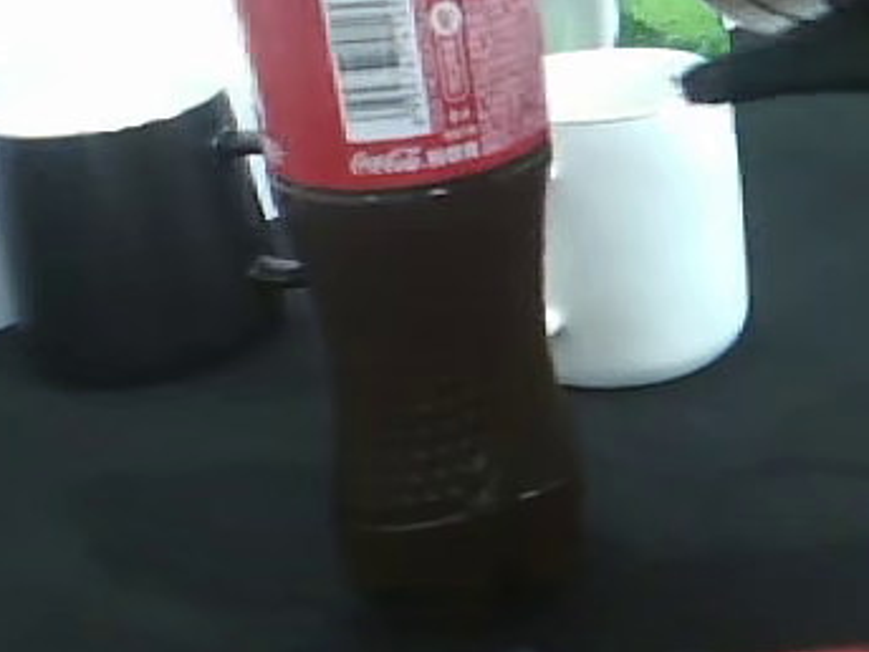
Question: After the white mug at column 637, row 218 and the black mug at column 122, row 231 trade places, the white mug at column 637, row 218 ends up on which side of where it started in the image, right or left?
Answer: Left.

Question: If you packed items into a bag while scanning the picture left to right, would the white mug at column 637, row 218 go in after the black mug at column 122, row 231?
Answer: Yes.

